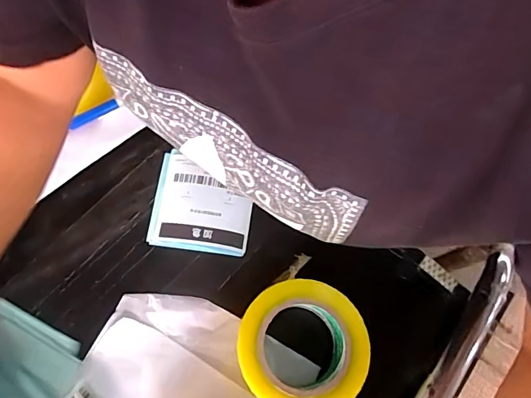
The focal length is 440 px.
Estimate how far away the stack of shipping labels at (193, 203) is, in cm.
47.6
